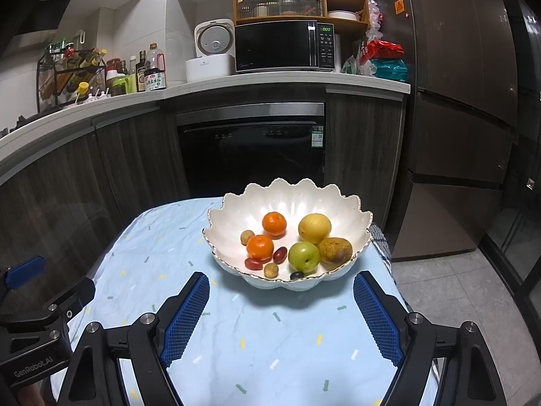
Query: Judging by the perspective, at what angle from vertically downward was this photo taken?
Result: 60°
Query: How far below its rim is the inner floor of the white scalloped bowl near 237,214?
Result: 0.060 m
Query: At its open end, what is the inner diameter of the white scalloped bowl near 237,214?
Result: 0.273 m
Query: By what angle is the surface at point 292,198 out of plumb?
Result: 38°
